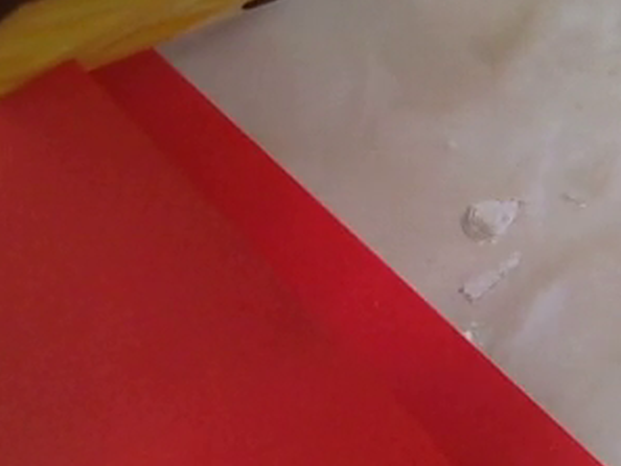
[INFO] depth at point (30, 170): 11.9 centimetres.
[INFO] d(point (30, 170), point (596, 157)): 8.8 centimetres.
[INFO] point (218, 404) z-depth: 11.6 centimetres.
